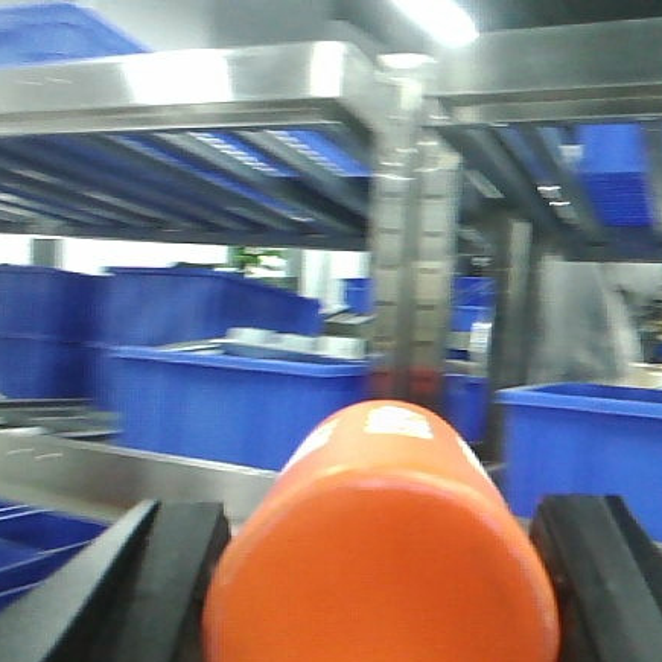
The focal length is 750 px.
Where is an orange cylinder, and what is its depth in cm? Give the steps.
Pixel: (379, 600)
Endpoints: (218, 566), (542, 566)
Apparent span = 542 − 218 = 324 px
True span ≈ 4.1 cm
Depth = focal length × true span / apparent span = 750 × 4.1 / 324 = 9.5 cm
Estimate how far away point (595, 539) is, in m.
0.102
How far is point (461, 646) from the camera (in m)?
0.092
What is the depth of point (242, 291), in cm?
157.5
